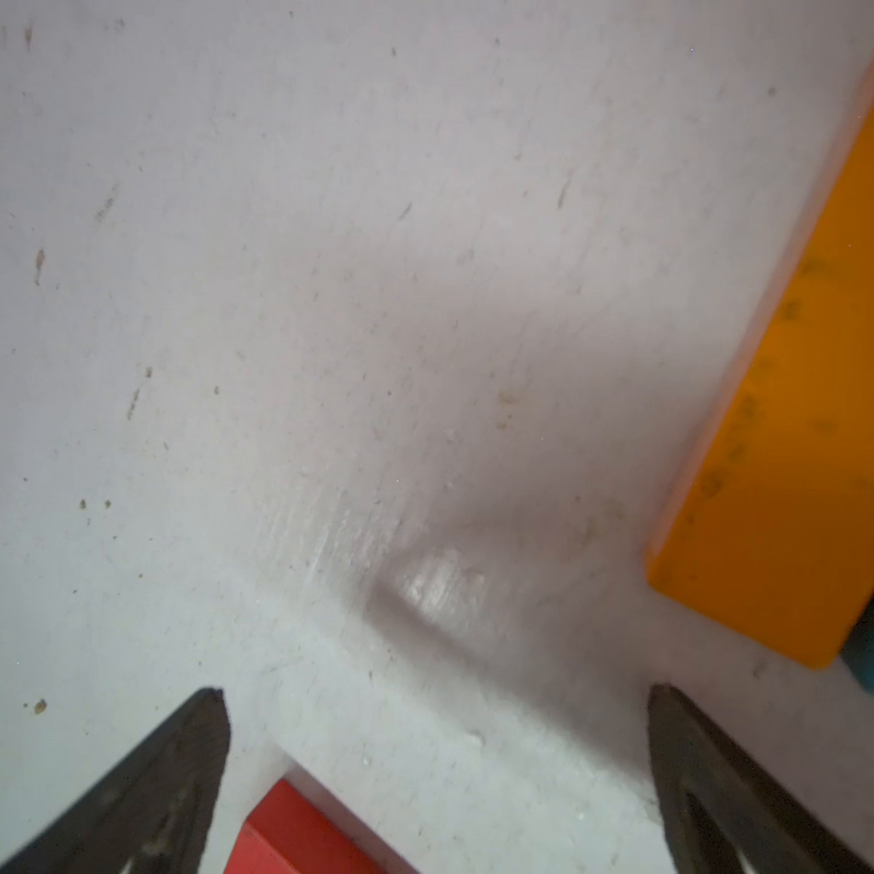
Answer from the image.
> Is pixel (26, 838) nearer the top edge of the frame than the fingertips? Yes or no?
No.
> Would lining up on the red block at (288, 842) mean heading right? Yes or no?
No.
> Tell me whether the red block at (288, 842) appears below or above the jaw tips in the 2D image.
Below.
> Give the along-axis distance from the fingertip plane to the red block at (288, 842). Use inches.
About 0.2 in.
